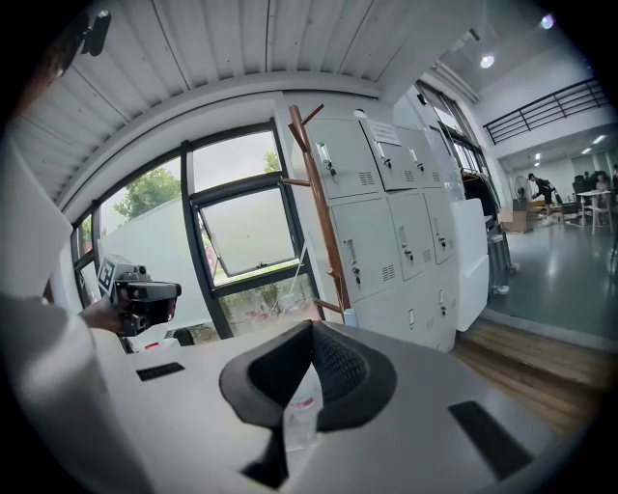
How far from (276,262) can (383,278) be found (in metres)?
1.10

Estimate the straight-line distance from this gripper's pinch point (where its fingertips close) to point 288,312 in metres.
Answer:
1.50

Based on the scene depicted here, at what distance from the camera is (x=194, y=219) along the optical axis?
108.5cm

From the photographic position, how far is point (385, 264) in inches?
24.95

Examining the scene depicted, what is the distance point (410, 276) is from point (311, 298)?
1.05 m

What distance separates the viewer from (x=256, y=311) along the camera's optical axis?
1.34 m

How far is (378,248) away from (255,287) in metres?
1.06

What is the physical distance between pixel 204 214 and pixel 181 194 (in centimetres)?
31.2

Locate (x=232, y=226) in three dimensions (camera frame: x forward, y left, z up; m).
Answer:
(1.299, 0.752, 0.222)

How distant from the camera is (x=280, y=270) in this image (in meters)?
1.29

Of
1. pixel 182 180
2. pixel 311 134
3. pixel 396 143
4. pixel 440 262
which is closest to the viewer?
pixel 311 134

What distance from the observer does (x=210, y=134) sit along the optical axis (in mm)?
1124

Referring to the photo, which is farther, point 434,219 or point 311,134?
point 434,219

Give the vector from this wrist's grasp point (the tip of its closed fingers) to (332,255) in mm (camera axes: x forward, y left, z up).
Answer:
(303, -70, 36)

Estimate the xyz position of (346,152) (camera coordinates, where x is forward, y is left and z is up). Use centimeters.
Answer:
(59.8, -16.7, 45.0)

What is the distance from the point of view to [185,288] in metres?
1.07

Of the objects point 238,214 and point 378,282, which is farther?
point 238,214

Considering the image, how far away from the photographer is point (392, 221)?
640mm

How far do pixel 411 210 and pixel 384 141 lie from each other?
0.41 meters

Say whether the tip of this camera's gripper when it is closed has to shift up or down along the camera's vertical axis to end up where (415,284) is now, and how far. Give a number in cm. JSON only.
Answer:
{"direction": "down", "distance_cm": 13.6}

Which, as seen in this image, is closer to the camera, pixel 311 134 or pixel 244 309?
pixel 311 134

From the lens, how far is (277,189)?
51.69 inches

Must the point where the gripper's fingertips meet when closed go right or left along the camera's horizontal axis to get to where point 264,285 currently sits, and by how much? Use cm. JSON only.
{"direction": "left", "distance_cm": 40.8}

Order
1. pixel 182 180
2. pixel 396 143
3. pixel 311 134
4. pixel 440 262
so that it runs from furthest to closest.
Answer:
pixel 182 180
pixel 440 262
pixel 396 143
pixel 311 134

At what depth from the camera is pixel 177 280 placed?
3.481ft

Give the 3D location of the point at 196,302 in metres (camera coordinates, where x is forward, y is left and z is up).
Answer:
(1.091, 1.039, -0.487)

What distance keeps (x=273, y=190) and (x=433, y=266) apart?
4.560 ft
